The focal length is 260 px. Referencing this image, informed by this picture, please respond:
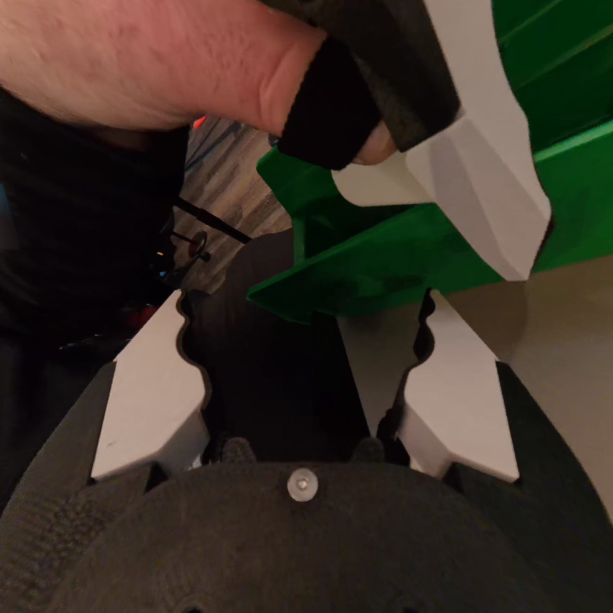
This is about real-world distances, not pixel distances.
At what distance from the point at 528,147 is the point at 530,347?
0.119m

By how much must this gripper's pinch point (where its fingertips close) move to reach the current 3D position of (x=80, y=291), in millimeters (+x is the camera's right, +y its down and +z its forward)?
(-202, 2, 77)

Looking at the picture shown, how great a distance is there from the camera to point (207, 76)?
2.72 inches

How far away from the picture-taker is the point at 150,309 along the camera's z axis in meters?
0.903

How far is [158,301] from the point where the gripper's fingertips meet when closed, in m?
0.437

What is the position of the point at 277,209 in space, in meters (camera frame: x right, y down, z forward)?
(-0.172, -0.576, 1.534)

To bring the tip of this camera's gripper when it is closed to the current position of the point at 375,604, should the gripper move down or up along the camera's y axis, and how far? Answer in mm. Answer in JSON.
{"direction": "down", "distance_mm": 58}

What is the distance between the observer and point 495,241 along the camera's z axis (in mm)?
76

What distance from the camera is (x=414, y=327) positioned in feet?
0.596

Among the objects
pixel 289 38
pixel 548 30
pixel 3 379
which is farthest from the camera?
pixel 3 379

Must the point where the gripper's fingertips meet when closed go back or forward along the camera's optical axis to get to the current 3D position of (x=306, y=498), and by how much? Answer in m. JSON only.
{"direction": "back", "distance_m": 0.103}

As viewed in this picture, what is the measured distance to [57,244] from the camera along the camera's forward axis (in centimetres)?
17.7

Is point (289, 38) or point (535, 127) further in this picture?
point (535, 127)

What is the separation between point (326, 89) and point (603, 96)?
0.204 metres

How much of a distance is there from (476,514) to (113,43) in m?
0.137

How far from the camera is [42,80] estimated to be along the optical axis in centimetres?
8.5

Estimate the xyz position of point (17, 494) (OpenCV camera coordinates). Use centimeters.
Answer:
(-5.7, 3.7, 5.1)

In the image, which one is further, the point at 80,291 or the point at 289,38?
the point at 80,291

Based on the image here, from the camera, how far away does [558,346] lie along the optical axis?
133 millimetres

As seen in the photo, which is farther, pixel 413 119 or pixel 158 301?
pixel 158 301

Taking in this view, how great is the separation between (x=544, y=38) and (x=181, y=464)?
24.6cm

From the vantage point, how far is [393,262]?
0.128 meters

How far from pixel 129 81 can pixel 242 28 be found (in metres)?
0.043

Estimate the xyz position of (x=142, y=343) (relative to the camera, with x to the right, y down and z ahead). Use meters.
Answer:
(-0.057, 0.013, 0.089)

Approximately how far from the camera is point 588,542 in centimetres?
4.6

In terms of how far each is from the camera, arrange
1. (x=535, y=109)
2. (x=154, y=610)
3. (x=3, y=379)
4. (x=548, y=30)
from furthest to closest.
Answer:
(x=3, y=379) → (x=535, y=109) → (x=548, y=30) → (x=154, y=610)

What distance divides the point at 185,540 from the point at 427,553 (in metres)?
0.040
